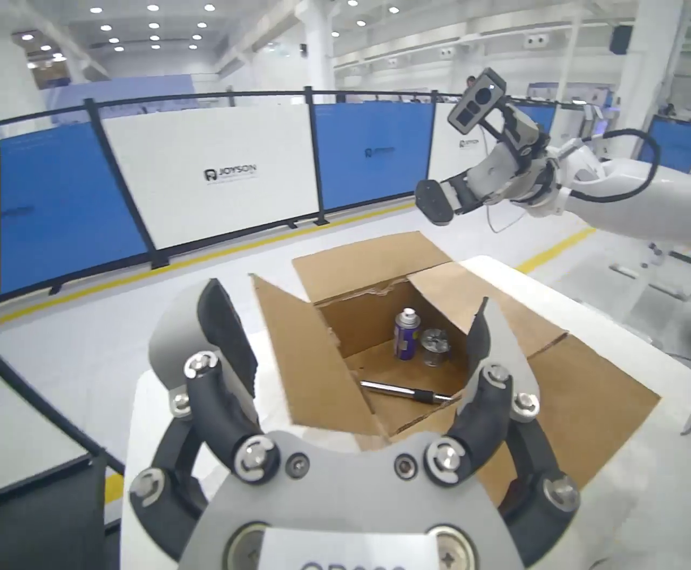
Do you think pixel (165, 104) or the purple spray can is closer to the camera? Closer: the purple spray can
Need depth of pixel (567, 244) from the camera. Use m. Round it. About 2.1 meters.
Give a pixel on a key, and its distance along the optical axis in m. I don't see the key anywhere in the frame.
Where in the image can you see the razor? No razor in view, so I can't say.
